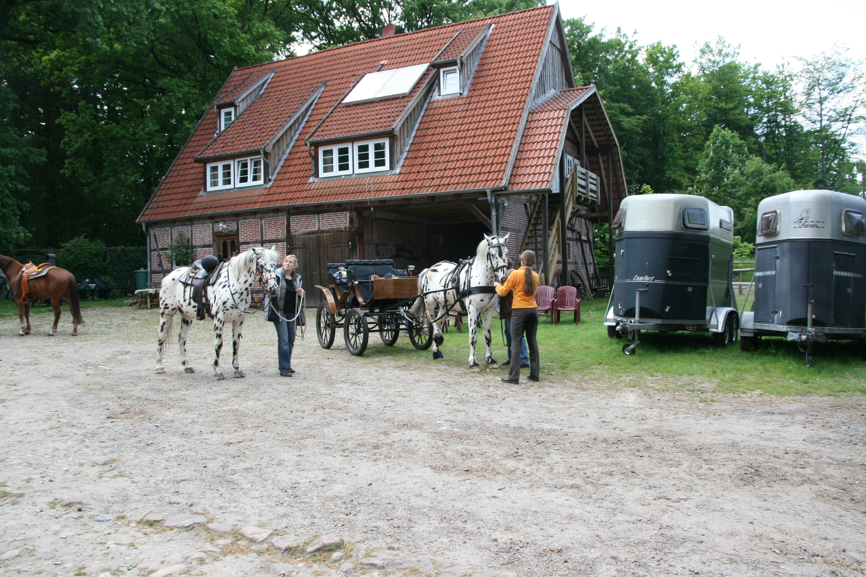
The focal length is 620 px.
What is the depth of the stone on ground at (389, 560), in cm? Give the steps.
Edge pixels: (360, 560), (418, 560)
Real size: about 32.5 cm
Size in the image = 418 - 360 = 58 px
Depth = focal length * real size / size in the image = 620 * 32.5 / 58 = 347.4 cm
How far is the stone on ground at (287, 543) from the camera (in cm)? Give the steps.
Edge pixels: (275, 547), (300, 537)
Real size: about 16.4 cm
Size in the image = sqrt((300 - 275)^2 + (547 - 537)^2) = 27 px
Depth = focal length * real size / size in the image = 620 * 16.4 / 27 = 376.6 cm
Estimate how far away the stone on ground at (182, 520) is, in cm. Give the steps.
Edge pixels: (165, 520), (207, 520)
Real size: about 27.2 cm
Size in the image = 207 - 165 = 42 px
Depth = focal length * real size / size in the image = 620 * 27.2 / 42 = 401.5 cm
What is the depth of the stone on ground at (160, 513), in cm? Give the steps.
Edge pixels: (145, 515), (177, 513)
Real size: about 21.1 cm
Size in the image = sqrt((177 - 145)^2 + (515 - 513)^2) = 32 px
Depth = focal length * real size / size in the image = 620 * 21.1 / 32 = 408.8 cm
